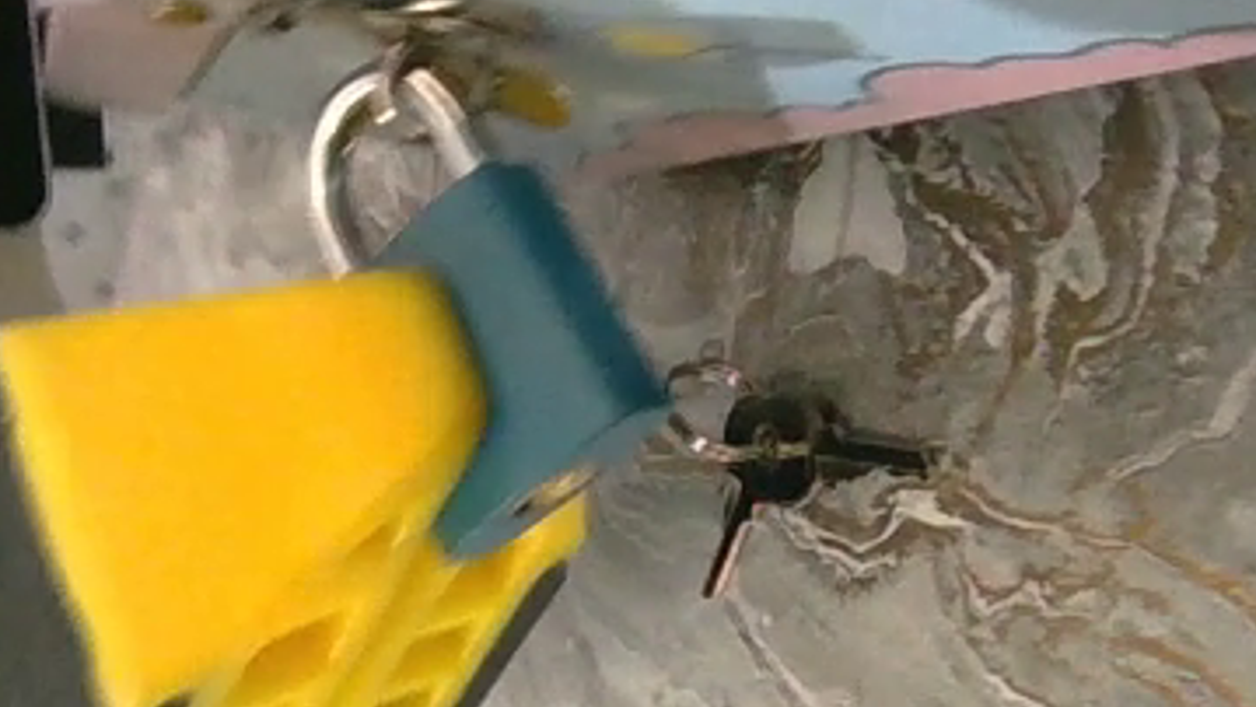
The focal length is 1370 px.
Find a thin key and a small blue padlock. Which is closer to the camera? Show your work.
Thin key: pixel (774, 428), depth ≈ 16.8 cm
Small blue padlock: pixel (575, 393), depth ≈ 10.1 cm
Depths: 10.1 < 16.8
Closer to the camera: small blue padlock
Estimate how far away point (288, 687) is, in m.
0.112
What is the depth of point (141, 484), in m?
0.101
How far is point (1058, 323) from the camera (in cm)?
13.3
